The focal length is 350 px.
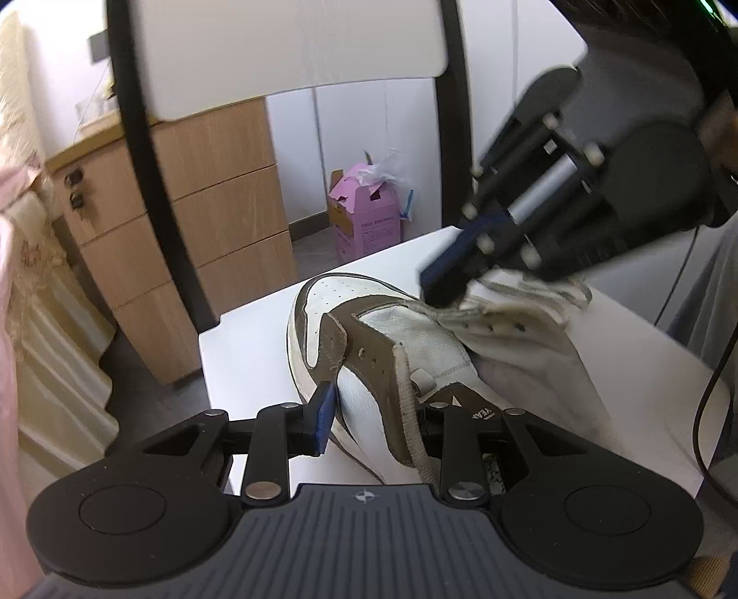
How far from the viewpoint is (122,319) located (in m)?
0.550

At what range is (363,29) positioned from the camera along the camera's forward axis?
24.1cm

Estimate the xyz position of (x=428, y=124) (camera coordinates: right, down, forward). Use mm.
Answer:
(138, -397, 662)

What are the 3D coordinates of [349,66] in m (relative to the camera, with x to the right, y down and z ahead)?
(-0.013, -0.217, 0.256)

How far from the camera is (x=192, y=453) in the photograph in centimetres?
6.9

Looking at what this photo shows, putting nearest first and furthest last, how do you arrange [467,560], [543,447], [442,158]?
[467,560], [543,447], [442,158]

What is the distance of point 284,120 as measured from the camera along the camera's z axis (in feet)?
3.173

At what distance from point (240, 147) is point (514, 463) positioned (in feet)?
2.029

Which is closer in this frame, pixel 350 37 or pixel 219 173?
pixel 350 37

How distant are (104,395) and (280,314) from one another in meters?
0.488

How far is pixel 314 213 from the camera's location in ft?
3.978

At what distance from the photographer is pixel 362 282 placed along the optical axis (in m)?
0.218

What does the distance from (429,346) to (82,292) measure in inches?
30.35

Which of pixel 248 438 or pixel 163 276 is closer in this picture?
pixel 248 438

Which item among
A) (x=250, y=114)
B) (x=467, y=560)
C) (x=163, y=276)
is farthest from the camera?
(x=163, y=276)

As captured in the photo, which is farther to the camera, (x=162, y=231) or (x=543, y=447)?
(x=162, y=231)

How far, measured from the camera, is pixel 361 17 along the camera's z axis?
0.765 ft

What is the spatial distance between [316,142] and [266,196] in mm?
561

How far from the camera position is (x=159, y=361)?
646mm

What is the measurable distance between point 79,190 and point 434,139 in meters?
0.692

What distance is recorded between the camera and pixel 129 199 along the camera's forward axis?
18.01 inches

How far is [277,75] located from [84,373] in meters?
0.580

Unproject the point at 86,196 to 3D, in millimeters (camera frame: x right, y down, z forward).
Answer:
(-448, -181, 403)
